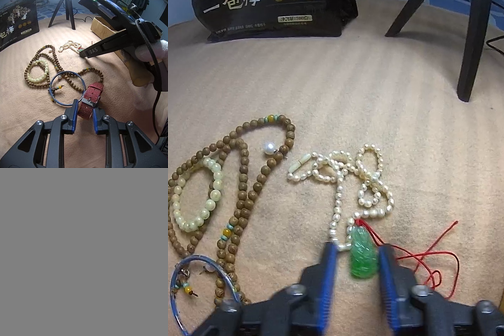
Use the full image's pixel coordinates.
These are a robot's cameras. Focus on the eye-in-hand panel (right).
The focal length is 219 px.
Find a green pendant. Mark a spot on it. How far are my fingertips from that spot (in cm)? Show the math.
Where the fingertips would meet: pixel (355, 251), depth ≈ 12.9 cm
Green pendant: pixel (362, 257), depth ≈ 11.9 cm
Forward = object depth - fingertip depth = 11.9 - 12.9 = -1.0 cm
Right of the fingertips ≈ 0.4 cm
Down from the fingertips ≈ 0.1 cm
Total distance = √(forward² + right² + down²) = √((-1.0)² + 0.4² + 0.1²) = 1.1 cm
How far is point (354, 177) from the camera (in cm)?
14.0
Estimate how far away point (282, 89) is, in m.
0.171
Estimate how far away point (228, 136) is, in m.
0.148
